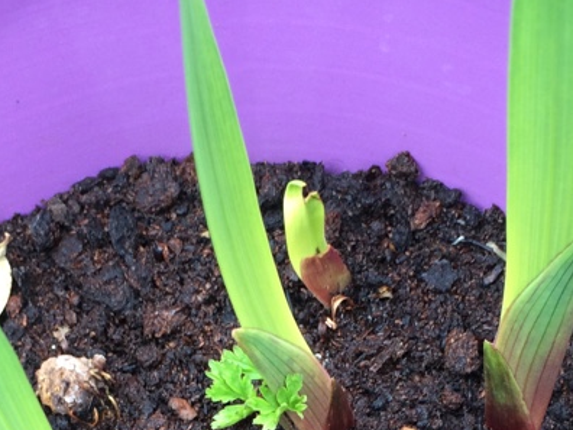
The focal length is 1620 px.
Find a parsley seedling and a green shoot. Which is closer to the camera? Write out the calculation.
Parsley seedling: at (251, 393), depth ≈ 50.7 cm
Green shoot: at (248, 229), depth ≈ 44.9 cm
Comparison: 44.9 < 50.7
Closer to the camera: green shoot
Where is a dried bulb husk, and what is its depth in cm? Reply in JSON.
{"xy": [73, 384], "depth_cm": 56.6}
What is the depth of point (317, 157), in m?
0.63
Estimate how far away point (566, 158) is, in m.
0.43
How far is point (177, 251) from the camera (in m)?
0.61
